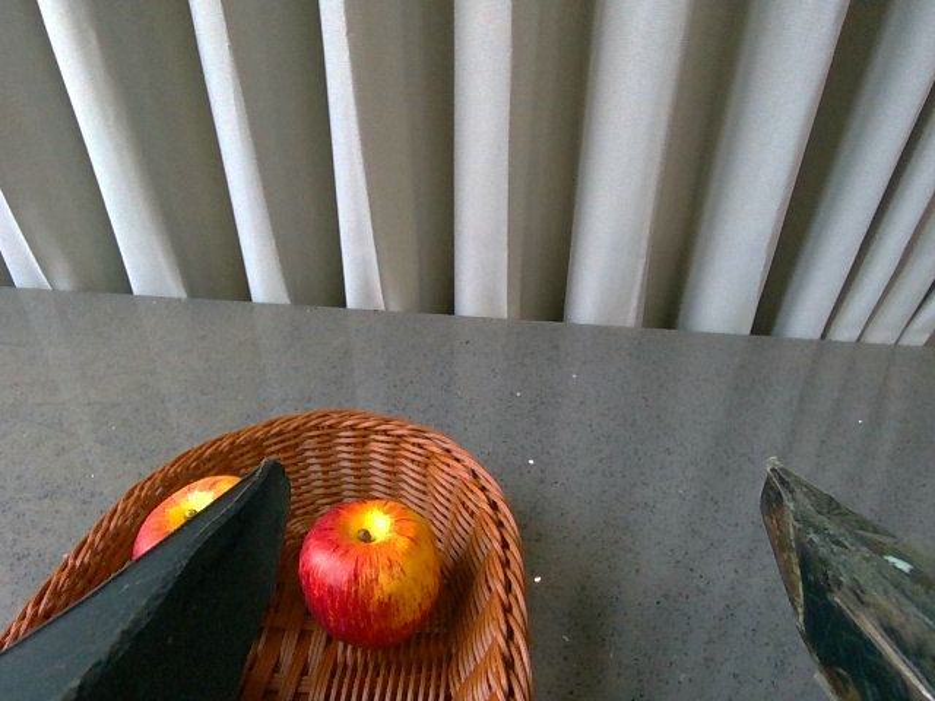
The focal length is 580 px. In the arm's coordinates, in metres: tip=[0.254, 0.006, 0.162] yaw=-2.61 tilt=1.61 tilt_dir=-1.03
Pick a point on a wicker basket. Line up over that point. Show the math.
Wicker basket: pixel (342, 456)
Going straight down, the gripper lands: below the image
Gap right in the image ≈ -0.090 m
Gap up in the image ≈ 0.247 m
Image right, in the arm's axes = (cos(yaw), sin(yaw)) = (cos(-2.61), sin(-2.61)) = (-0.862, -0.507)
Image up, in the arm's axes = (-sin(yaw), cos(yaw)) = (0.507, -0.862)
Move = gap right · image right + gap up · image up = -0.090 · (-0.862, -0.507) + 0.247 · (0.507, -0.862) = (0.203, -0.167) m
New position = tip + move = (0.254, 0.006) + (0.203, -0.167) = (0.457, -0.161) m
Length of the move = √(0.203² + (-0.167)²) = 0.263 m
Lined up already (within 0.02 m)? 0.263 ≥ 0.02, so no
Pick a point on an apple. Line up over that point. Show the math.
Apple: pixel (368, 555)
Going straight down, the gripper lands: below the image
Gap right in the image ≈ -0.053 m
Gap up in the image ≈ 0.127 m
Image right, in the arm's axes = (cos(yaw), sin(yaw)) = (cos(-2.61), sin(-2.61)) = (-0.862, -0.507)
Image up, in the arm's axes = (-sin(yaw), cos(yaw)) = (0.507, -0.862)
Move = gap right · image right + gap up · image up = -0.053 · (-0.862, -0.507) + 0.127 · (0.507, -0.862) = (0.110, -0.083) m
New position = tip + move = (0.254, 0.006) + (0.110, -0.083) = (0.364, -0.077) m
Length of the move = √(0.110² + (-0.083)²) = 0.138 m
Lined up already (within 0.02 m)? 0.138 ≥ 0.02, so no
